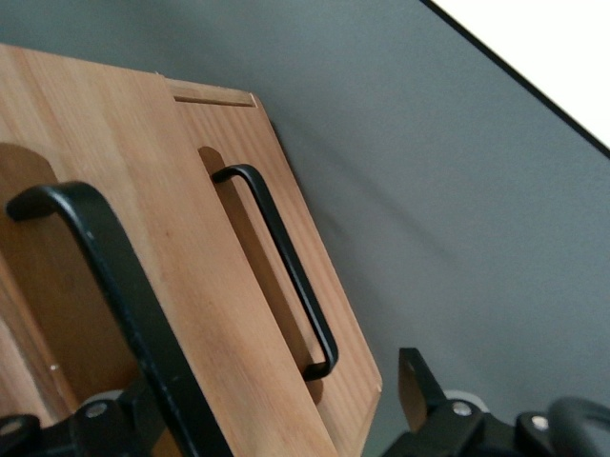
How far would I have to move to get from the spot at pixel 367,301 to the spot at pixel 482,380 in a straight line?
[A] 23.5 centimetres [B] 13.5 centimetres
B
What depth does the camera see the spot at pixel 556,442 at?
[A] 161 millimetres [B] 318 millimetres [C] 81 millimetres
C
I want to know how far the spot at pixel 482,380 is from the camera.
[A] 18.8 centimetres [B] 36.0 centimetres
B
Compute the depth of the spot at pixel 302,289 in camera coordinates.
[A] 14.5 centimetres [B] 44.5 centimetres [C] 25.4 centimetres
C
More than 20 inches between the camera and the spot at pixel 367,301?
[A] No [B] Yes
A
